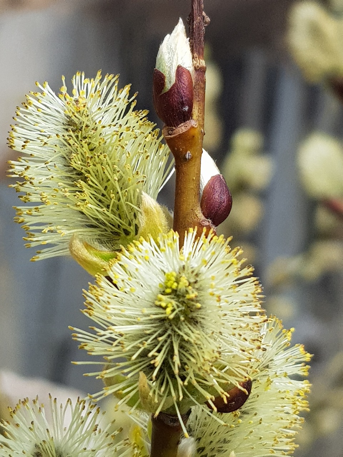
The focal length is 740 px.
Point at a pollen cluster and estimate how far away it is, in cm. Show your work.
Position in the image: (174, 321)
Opposite edges: (95, 396), (240, 251)
Apparent span = sqrt((240 - 95)^2 + (396 - 251)^2) = 205 px
Physical span ≈ 2.5 cm
Depth = focal length * physical span / apparent span = 740 * 2.5 / 205 = 9.0 cm
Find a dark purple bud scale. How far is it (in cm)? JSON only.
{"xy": [173, 97], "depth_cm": 9.1}
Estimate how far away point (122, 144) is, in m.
0.10
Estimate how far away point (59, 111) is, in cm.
10.6
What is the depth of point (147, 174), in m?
0.10
